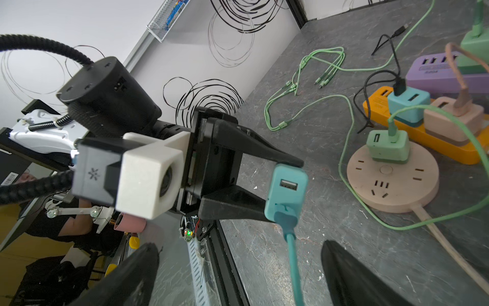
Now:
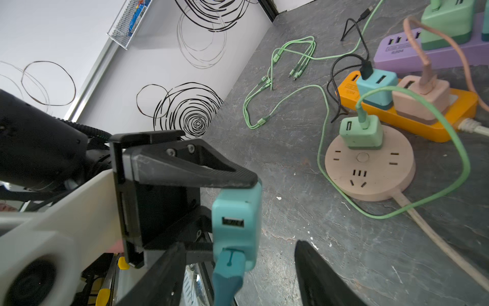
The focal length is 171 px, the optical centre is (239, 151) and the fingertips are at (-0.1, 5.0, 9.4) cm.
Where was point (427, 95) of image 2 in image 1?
[460, 117]
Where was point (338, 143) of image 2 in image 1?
[362, 154]
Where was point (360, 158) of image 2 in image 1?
[384, 170]
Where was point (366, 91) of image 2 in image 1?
[400, 107]
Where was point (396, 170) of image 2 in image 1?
[420, 185]
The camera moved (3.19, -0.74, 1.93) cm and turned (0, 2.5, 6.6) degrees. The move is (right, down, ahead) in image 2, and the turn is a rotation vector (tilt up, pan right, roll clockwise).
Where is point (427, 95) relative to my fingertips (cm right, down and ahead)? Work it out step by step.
Same point in image 1: (460, 117)
Lens distortion: small
Without the rotation = (460, 117) rotated by (0, -2.5, -6.6) degrees = (436, 95)
Parallax in x = 436 - 427 = 9 px, too small to triangulate
Depth ≈ 17.7 cm
Right of the camera ≈ 19.5 cm
Down from the camera ≈ -5.4 cm
Offset = (right, down, depth) - fingertips = (19.5, -5.4, 17.7) - (-0.1, 5.0, 9.4) = (19.6, -10.4, 8.3) cm
Between the fingers? no
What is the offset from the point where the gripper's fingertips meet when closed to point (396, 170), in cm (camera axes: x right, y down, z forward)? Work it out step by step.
Same point in image 1: (420, 185)
Lens distortion: small
Without the rotation = (420, 185) rotated by (0, -2.5, -6.6) degrees = (407, 164)
Parallax in x = 407 - 396 = 11 px
Pixels from centre = 407 - 239 = 168 px
Depth = (focal length · move right - pixels from centre · move ahead) / parallax = (171 · 3.19 - 168 · 1.93) / 11 = (545.49 - 324.24) / 11 = 221.25 / 11 = 20.1 cm
Right of the camera ≈ 18.6 cm
Down from the camera ≈ 2.1 cm
Offset = (right, down, depth) - fingertips = (18.6, 2.1, 20.1) - (-0.1, 5.0, 9.4) = (18.7, -2.9, 10.7) cm
Between the fingers? no
